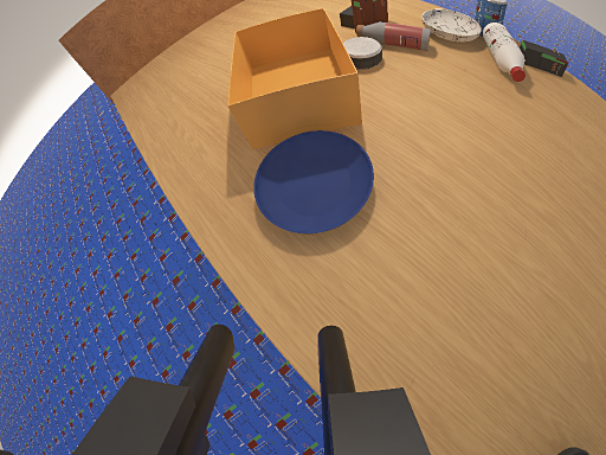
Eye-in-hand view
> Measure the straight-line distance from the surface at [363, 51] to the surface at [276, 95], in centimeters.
24.3cm.
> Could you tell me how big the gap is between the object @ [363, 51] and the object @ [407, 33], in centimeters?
1.7cm.
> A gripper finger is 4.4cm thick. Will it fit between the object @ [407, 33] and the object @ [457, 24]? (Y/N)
N.
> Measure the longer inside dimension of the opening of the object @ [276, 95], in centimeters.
25.5cm.
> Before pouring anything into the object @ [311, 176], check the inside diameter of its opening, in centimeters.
16.5cm.
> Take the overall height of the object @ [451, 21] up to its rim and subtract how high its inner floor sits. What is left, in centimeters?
3.1cm.
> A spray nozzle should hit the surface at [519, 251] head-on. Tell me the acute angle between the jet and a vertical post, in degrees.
0°.
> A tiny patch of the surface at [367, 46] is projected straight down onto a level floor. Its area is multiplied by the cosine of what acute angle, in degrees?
0°.
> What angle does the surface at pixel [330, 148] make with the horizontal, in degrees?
25°.
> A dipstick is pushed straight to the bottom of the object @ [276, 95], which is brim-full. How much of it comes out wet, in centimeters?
10.3cm.
